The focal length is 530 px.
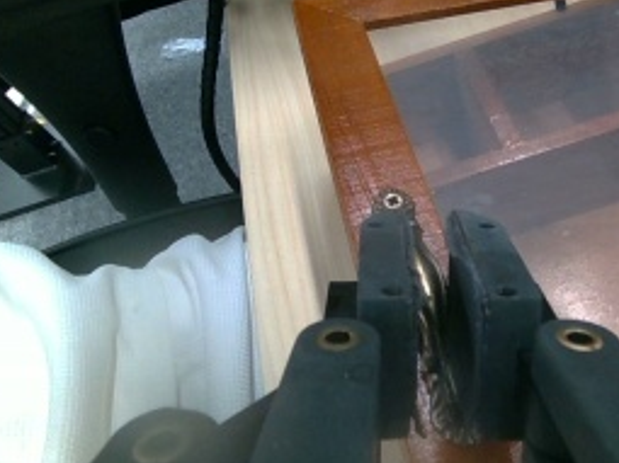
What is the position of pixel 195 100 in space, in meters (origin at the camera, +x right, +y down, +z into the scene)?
(-0.302, -0.355, 1.475)

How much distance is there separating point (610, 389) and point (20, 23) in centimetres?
37.3

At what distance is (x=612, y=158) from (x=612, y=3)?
0.251 ft

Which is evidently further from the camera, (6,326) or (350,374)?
(6,326)

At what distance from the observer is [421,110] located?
0.182m

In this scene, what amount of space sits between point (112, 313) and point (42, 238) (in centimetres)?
115.2

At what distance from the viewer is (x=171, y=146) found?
140.0 centimetres

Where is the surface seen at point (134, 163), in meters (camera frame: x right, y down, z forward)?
(-0.153, -0.061, 0.492)

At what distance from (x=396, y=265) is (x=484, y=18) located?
0.502ft

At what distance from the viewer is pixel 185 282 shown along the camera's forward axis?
0.342m

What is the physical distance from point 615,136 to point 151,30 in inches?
70.20

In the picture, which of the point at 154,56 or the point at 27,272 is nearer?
the point at 27,272

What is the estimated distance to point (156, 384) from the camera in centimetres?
30.5

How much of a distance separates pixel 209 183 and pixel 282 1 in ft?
3.090

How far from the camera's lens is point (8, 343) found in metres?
0.288

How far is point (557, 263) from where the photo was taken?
149mm

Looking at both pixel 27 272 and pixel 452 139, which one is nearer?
pixel 452 139

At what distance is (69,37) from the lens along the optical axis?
38.4 centimetres

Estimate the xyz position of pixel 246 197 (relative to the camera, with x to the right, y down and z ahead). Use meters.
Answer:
(-0.031, -0.017, 0.277)

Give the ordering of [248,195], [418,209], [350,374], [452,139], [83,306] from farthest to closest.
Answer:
[83,306] → [248,195] → [452,139] → [418,209] → [350,374]

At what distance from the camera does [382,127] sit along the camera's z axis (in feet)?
0.550

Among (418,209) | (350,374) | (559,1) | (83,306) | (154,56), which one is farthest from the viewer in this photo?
(154,56)

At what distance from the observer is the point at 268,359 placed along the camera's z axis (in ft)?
0.733
